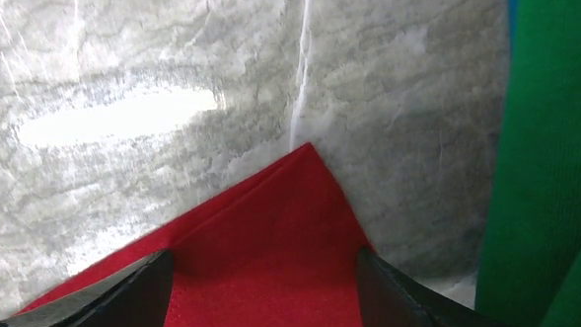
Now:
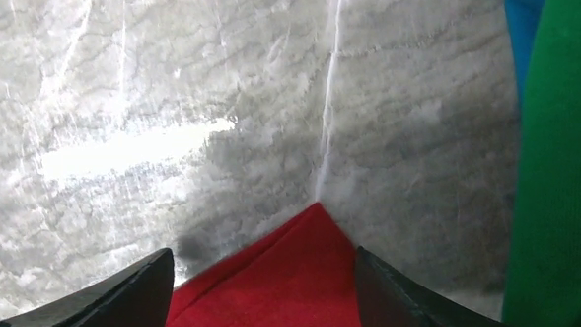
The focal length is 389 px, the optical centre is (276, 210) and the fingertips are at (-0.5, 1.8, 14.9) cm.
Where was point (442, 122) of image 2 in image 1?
[427, 52]
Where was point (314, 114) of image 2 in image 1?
[290, 39]
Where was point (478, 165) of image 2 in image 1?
[464, 100]
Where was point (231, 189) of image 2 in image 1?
[200, 123]
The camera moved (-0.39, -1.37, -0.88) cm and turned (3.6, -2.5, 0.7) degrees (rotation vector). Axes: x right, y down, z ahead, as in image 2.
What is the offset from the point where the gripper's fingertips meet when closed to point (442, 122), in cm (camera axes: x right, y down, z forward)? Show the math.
Same point in image 1: (427, 52)
Lens distortion: small
Corrected for the turn = (427, 52) rotated by (-3.6, 2.5, -0.7) degrees = (441, 75)
Parallax in y = 75 - 122 = -47 px
Pixels from centre = 75 - 210 = -135 px
Depth = (focal length * move down - pixels from centre * move ahead) / parallax = (389 * (-1.37) - (-135) * (-0.88)) / (-47) = (-532.93 - 118.8) / (-47) = -651.73 / (-47) = 13.9 cm
Right of the camera = (x - centre x) * depth / focal length = (442 - 276) * 13.9 / 389 = 5.9 cm
Down from the camera = (y - centre y) * depth / focal length = (122 - 210) * 13.9 / 389 = -3.1 cm
From the fingertips = (right, down, depth) - fingertips = (5.9, -3.1, 13.9) - (-0.5, 1.8, 14.9) = (6.4, -4.9, -1.0) cm
Between the fingers? no
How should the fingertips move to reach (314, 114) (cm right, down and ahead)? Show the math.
Same point in image 1: (290, 39)
Lens distortion: small
Corrected for the turn = (290, 39) rotated by (-3.6, 2.5, -0.7) degrees = (305, 67)
Parallax in y = 67 - 114 = -47 px
Pixels from centre = 67 - 210 = -143 px
Depth = (focal length * move down - pixels from centre * move ahead) / parallax = (389 * (-1.37) - (-143) * (-0.88)) / (-47) = (-532.93 - 125.84) / (-47) = -658.77 / (-47) = 14.0 cm
Right of the camera = (x - centre x) * depth / focal length = (314 - 276) * 14.0 / 389 = 1.4 cm
Down from the camera = (y - centre y) * depth / focal length = (114 - 210) * 14.0 / 389 = -3.5 cm
From the fingertips = (right, down, depth) - fingertips = (1.4, -3.5, 14.0) - (-0.5, 1.8, 14.9) = (1.9, -5.3, -0.9) cm
Between the fingers? no
